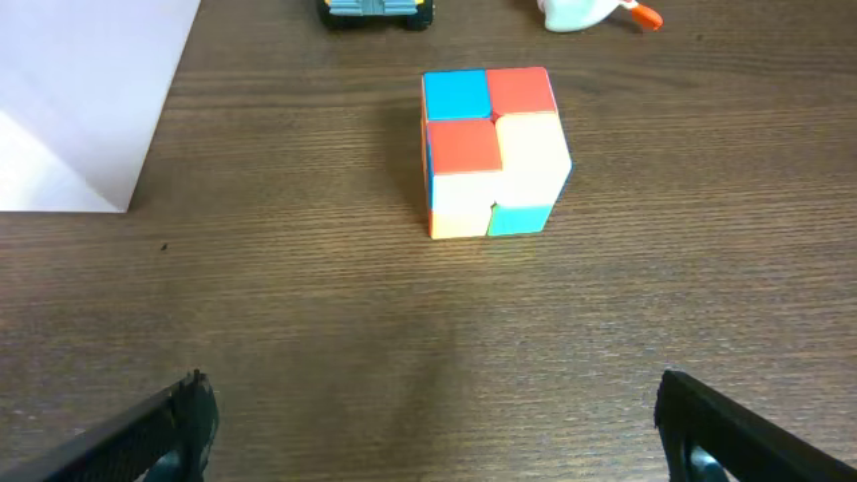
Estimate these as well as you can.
**Question:** How wide does the hand have to open to take the multicoloured cube?
**Answer:** Maybe 2.0 inches.

**Question:** How far from the camera would you say the multicoloured cube is?
**Answer:** It's about 6.1 inches away.

